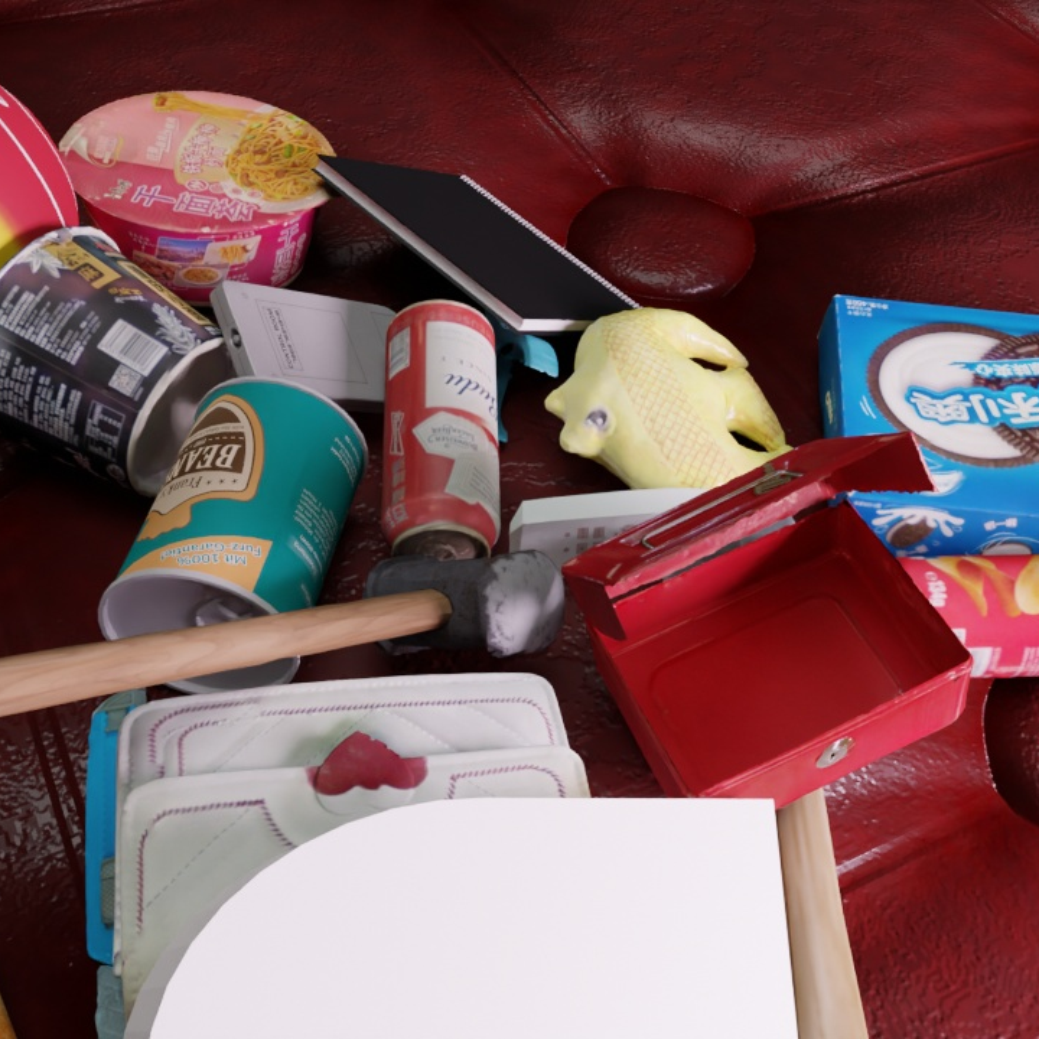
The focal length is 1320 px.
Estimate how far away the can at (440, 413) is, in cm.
77.6
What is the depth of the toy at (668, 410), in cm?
82.6
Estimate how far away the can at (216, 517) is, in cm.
70.4
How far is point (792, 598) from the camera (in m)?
0.558
